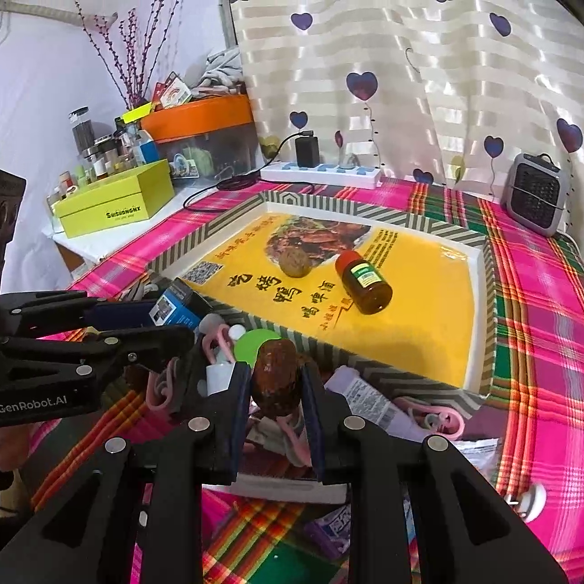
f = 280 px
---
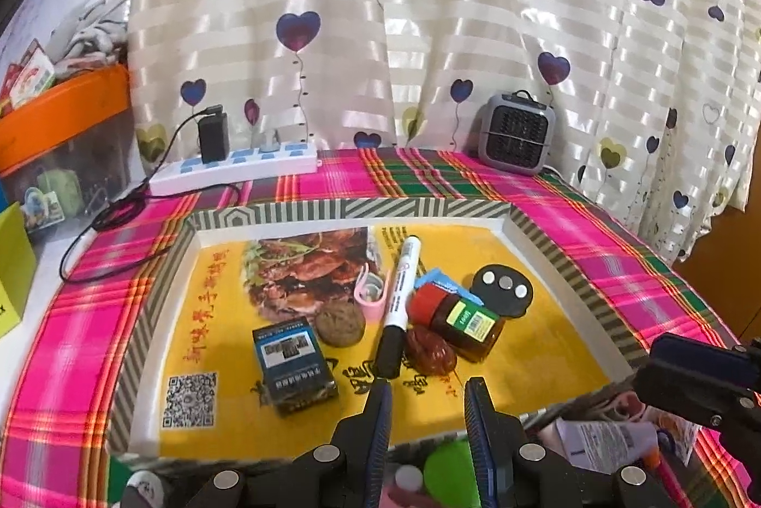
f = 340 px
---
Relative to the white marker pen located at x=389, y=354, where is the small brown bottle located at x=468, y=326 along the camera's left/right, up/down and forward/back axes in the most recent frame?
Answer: Right by 4.6 cm; up by 1.5 cm; forward by 0.4 cm.
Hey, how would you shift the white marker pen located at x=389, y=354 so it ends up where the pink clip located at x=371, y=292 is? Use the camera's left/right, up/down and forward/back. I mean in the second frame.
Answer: Left by 1.6 cm; up by 3.6 cm; forward by 3.5 cm.
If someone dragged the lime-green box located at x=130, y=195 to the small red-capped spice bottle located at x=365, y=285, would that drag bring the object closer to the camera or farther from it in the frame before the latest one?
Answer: Closer.
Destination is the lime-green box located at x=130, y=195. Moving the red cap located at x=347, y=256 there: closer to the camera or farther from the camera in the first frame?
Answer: Farther.
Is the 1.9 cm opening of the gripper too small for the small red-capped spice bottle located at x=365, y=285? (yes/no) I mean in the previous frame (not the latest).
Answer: Yes.
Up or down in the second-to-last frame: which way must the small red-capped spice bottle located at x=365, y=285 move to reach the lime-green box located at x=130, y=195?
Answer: Up.
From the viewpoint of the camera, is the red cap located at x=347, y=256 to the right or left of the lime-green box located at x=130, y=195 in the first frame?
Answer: Right.
